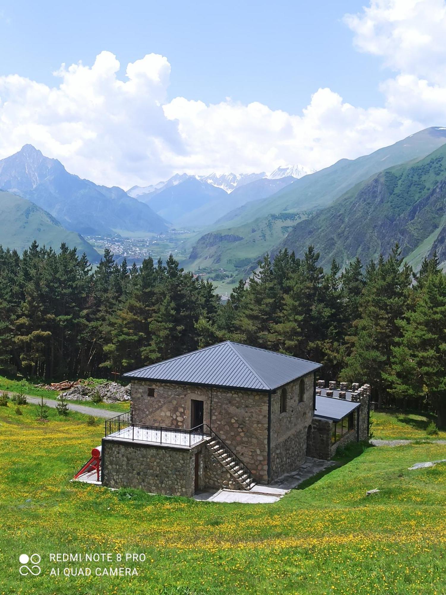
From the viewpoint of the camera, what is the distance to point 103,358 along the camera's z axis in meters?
77.6

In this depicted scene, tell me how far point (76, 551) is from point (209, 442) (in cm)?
1191

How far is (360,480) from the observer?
956 inches

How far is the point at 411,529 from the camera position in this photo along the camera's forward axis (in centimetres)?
1553

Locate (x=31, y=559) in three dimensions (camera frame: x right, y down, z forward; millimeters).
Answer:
(-4983, 6811, 13219)

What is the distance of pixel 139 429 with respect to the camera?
2736cm

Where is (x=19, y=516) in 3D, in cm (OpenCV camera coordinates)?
(-730, 785, 1820)

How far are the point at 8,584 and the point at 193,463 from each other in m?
12.4

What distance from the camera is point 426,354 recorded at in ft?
154

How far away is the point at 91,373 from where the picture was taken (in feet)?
252

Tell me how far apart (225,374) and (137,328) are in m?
41.9

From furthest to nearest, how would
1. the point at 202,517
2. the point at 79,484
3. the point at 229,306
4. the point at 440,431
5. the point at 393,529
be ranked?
the point at 229,306 > the point at 440,431 > the point at 79,484 > the point at 202,517 > the point at 393,529

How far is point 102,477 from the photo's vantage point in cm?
2464

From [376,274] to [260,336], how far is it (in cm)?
1534

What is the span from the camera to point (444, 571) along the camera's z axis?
11.7 meters

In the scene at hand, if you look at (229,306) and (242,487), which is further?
(229,306)

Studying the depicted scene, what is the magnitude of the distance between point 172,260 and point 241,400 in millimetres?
50144

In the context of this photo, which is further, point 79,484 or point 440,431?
point 440,431

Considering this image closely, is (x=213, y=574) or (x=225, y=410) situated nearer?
(x=213, y=574)

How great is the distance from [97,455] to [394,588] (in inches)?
685

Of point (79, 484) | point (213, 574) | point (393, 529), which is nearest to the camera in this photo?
point (213, 574)

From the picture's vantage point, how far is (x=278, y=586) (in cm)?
1152

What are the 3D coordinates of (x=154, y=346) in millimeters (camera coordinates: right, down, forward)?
(-8382, 6021, 62625)
